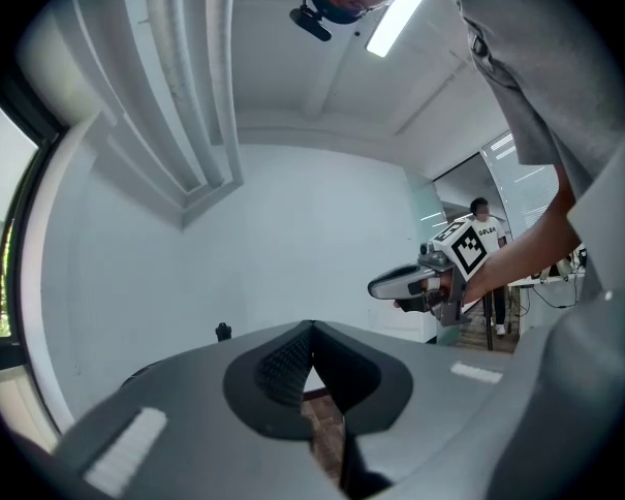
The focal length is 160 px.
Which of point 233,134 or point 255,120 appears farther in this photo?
point 255,120

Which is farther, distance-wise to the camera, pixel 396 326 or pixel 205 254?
pixel 396 326

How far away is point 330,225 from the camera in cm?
141.5

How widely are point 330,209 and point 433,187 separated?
2.013 metres

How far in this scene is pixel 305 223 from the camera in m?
1.357

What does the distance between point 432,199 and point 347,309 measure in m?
2.102

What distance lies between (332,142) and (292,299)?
1.924m

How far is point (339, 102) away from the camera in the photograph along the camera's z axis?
1.664 metres

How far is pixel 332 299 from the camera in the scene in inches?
51.08

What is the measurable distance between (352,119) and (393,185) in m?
1.300

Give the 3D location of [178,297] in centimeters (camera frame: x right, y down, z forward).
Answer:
(-104.2, 37.8, 96.4)

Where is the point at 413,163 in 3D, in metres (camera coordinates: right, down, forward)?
(1.730, -1.451, 2.165)

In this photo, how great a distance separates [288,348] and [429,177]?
3123 mm

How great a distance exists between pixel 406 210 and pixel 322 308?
155.0 centimetres

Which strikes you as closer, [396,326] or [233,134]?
[233,134]

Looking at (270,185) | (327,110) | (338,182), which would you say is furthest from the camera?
(327,110)

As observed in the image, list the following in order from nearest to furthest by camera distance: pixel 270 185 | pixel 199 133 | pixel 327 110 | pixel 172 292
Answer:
pixel 199 133, pixel 172 292, pixel 270 185, pixel 327 110

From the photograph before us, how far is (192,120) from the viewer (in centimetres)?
56.9

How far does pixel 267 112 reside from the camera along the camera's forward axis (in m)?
1.613

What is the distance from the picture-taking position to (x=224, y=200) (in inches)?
48.11

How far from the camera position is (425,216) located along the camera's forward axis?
1.840 meters

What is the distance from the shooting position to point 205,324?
1.011 meters

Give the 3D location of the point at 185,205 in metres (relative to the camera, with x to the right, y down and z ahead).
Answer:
(-1.132, -0.393, 1.121)
